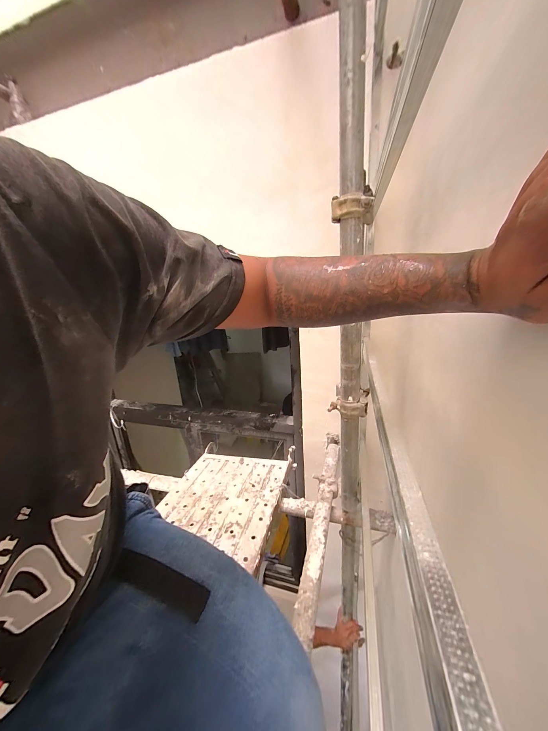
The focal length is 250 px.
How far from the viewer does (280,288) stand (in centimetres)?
28.5

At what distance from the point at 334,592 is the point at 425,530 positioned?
1.50m

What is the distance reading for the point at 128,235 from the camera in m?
0.18

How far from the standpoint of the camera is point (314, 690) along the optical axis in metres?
0.28

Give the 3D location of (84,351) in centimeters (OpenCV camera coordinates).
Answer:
(-12.8, -1.0, 17.1)

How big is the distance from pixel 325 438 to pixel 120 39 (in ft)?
5.63

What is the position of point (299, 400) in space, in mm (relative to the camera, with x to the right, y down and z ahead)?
(112, 143, 1042)

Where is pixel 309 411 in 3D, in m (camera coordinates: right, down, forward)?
(0.148, 0.182, 1.014)

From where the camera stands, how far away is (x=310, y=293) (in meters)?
0.27

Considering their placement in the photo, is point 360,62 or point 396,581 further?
point 396,581

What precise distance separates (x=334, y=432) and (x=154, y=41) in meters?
1.58

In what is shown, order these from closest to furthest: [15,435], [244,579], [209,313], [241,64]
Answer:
[15,435], [209,313], [244,579], [241,64]

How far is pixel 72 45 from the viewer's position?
0.95 meters

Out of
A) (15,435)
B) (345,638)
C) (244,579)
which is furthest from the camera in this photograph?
(345,638)

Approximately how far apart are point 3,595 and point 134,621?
173 millimetres

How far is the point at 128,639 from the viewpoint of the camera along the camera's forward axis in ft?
0.88

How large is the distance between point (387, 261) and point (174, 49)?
125.5cm

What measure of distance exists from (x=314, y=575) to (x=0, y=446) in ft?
2.31

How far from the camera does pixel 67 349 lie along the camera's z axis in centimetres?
16.1

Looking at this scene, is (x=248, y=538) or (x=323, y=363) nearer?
(x=248, y=538)

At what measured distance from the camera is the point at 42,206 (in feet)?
0.48

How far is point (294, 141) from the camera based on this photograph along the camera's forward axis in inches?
28.98

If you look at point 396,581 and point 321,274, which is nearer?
point 321,274
